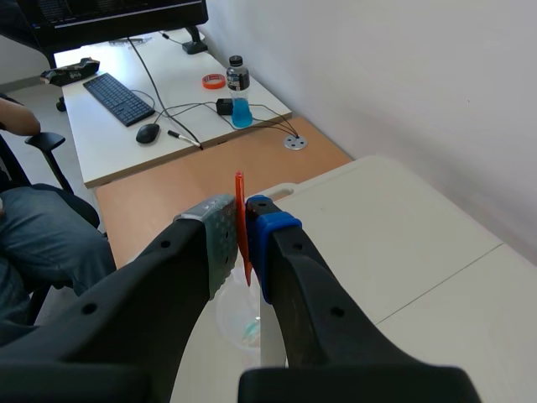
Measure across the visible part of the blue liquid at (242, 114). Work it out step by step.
True span ~ 9.5 cm
Endpoints: (242, 98), (242, 128)
Span in the image = 128 - 98 = 30 px
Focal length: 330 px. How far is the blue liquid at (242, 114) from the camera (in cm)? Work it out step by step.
Distance from the camera = focal length * true span / span in the image = 330 * 9.5 / 30 = 104.5 cm
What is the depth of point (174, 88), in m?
1.292
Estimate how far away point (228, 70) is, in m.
0.984
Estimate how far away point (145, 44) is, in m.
1.603
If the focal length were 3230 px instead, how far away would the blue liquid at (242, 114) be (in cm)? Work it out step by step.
Distance from the camera = focal length * true span / span in the image = 3230 * 9.5 / 30 = 1022.8 cm
